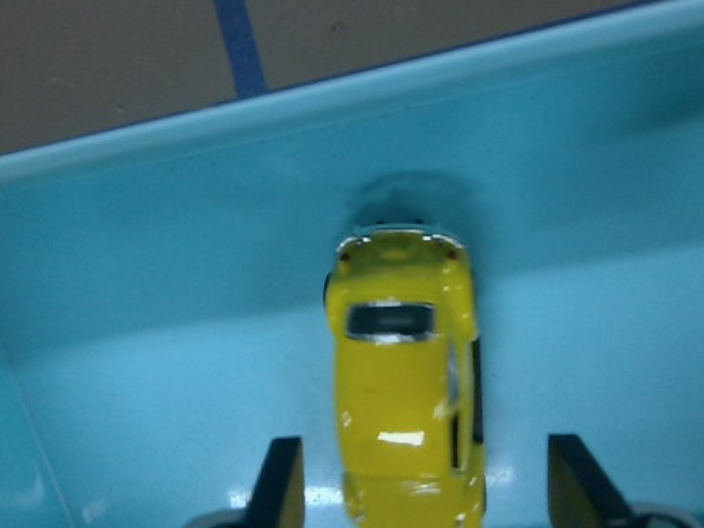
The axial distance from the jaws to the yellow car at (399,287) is 0.9 inches.
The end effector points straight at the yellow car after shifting 0.2 inches to the left and 1.7 inches up.
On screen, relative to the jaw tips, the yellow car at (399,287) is higher.
